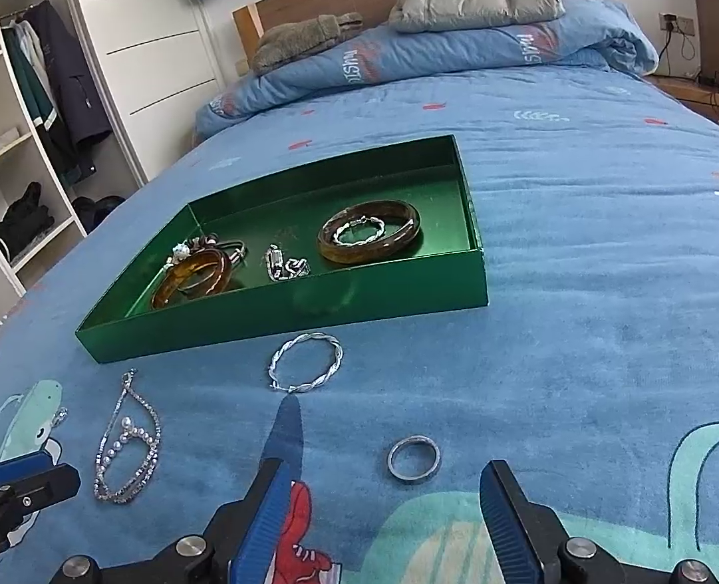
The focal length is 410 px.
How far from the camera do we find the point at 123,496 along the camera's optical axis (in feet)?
0.569

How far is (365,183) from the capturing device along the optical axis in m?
0.395

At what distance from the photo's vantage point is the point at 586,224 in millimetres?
252

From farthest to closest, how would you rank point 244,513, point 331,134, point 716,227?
point 331,134, point 716,227, point 244,513

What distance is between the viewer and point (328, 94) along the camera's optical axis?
50.27 inches

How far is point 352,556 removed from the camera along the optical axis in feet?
0.407

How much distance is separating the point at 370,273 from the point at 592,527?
15.1cm

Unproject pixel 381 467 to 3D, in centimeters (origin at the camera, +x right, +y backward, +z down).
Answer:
(0.8, -14.9, 6.8)

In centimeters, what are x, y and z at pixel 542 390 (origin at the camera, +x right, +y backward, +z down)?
(7.7, -15.7, 4.0)

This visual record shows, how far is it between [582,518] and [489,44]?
127.1cm

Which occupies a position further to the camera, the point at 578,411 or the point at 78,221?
the point at 78,221

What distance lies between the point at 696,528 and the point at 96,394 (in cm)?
36.0

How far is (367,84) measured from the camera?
3.962 ft

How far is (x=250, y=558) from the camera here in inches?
2.78

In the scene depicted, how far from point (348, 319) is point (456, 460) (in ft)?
0.340

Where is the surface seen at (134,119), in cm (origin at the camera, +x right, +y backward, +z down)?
(-89.8, -137.0, -72.7)

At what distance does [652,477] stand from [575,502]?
3.3 cm

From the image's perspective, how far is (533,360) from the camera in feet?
0.560

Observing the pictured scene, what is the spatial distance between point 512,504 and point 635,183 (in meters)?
0.325

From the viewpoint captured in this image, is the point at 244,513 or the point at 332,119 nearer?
the point at 244,513

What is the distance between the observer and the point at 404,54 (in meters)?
1.111

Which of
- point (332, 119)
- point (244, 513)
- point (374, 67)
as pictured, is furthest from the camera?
point (374, 67)

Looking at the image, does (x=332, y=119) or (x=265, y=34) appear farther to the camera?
(x=265, y=34)
